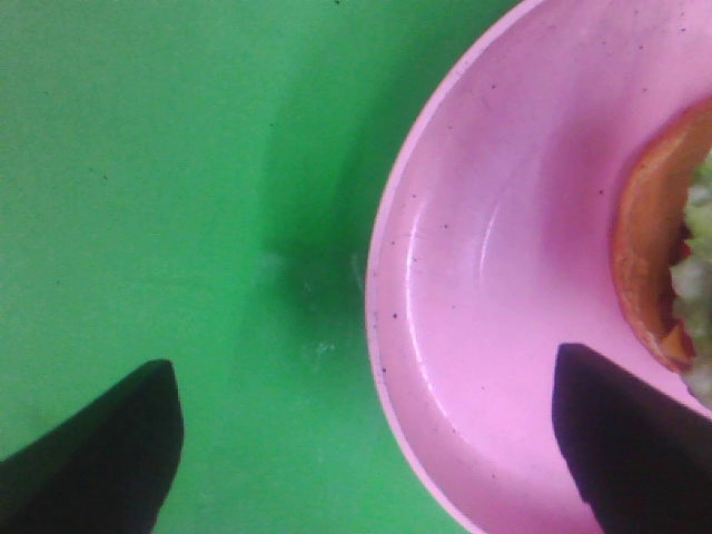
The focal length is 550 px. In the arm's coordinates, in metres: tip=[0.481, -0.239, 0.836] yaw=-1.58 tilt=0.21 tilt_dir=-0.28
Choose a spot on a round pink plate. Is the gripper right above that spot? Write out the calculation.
Round pink plate: at (478, 279)
Where the gripper would land: (340, 302)
Error right in the image ≈ 0.046 m
Error up in the image ≈ 0.010 m
Image right, in the arm's axes = (cos(yaw), sin(yaw)) = (cos(-1.58), sin(-1.58)) = (-0.009, -1.000)
Image up, in the arm's axes = (-sin(yaw), cos(yaw)) = (1.000, -0.009)
Move = error right × image right + error up × image up = 0.046 × (-0.009, -1.000) + 0.010 × (1.000, -0.009) = (0.010, -0.046) m
New position = tip + move = (0.481, -0.239) + (0.010, -0.046) = (0.491, -0.285) m
Distance to move = √(0.010² + (-0.046)²) = 0.047 m
Lined up (within 0.02 m)? 0.047 ≥ 0.02, so no
